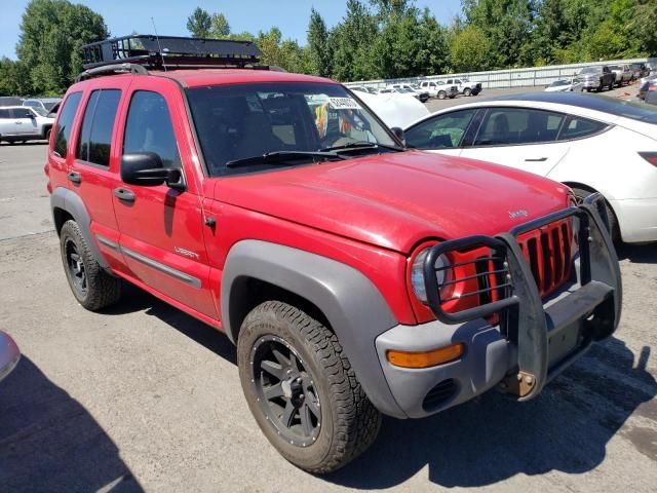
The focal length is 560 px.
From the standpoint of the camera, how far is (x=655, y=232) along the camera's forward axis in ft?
16.2

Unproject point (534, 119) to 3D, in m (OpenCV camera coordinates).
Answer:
(2.08, -1.28, 5.68)

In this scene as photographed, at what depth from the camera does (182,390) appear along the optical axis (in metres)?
3.61

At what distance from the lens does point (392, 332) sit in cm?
222

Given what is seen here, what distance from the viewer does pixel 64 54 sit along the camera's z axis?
241ft

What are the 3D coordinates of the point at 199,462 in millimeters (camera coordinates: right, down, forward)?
(-669, 1122, 2908)

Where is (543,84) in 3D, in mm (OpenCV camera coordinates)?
(19635, -14761, 51156)

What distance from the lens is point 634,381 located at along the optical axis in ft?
11.3

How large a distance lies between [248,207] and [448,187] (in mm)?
1014

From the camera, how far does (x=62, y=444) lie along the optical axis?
123 inches

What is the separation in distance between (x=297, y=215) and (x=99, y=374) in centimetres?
220

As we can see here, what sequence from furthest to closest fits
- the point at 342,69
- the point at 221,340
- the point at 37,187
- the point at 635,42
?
the point at 342,69 > the point at 635,42 > the point at 37,187 > the point at 221,340

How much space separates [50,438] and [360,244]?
2212mm

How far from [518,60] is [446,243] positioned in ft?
236

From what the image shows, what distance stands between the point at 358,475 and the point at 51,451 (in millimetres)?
1690

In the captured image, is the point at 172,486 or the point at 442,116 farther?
the point at 442,116

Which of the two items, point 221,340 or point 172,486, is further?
point 221,340

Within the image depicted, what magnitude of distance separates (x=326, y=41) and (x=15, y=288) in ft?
241

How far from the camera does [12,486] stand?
9.21ft

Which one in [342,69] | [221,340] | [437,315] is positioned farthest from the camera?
[342,69]

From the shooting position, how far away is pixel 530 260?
2.60 metres

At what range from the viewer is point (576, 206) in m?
2.81

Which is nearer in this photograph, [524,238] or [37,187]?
[524,238]
